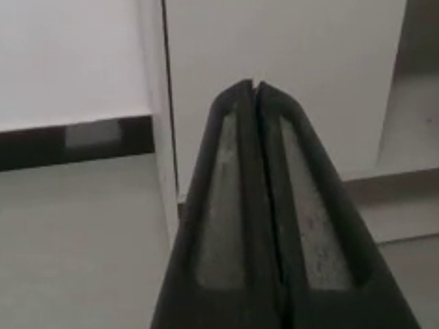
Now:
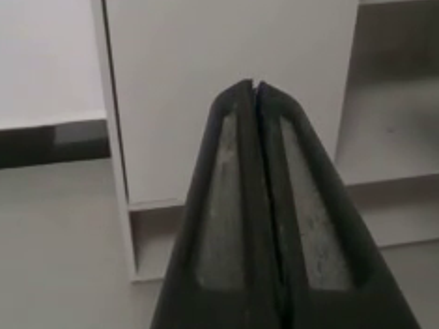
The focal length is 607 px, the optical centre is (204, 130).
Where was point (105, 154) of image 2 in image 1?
[149, 149]
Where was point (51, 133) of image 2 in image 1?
[91, 130]
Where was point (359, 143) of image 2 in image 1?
[399, 132]
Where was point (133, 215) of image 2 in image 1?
[179, 209]
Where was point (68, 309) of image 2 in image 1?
[116, 302]
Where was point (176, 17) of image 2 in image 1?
[232, 11]
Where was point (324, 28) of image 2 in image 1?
[374, 21]
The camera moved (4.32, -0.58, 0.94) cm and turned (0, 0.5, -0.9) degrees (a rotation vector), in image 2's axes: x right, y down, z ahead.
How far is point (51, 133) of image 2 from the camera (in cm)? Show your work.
In image 1: (91, 130)
Lens distortion: small
With the camera's turn undone = (91, 130) rotated by (0, -0.5, 0.9) degrees = (86, 128)
Shift in x = 86 - 51 = 35 px
Pixels from centre = 86 - 204 = -118 px
Depth = (focal length * move right - pixels from centre * move ahead) / shift = (607 * 4.32 - (-118) * 0.94) / 35 = (2622.24 - (-110.92)) / 35 = 2733.16 / 35 = 78.1 cm
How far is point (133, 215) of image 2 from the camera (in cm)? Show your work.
In image 1: (179, 209)
Lens distortion: small
With the camera's turn undone = (179, 209) rotated by (0, -0.5, 0.9) degrees = (172, 209)
Shift in x = 172 - 133 = 39 px
Pixels from centre = 172 - 204 = -32 px
Depth = (focal length * move right - pixels from centre * move ahead) / shift = (607 * 4.32 - (-32) * 0.94) / 39 = (2622.24 - (-30.08)) / 39 = 2652.32 / 39 = 68.0 cm
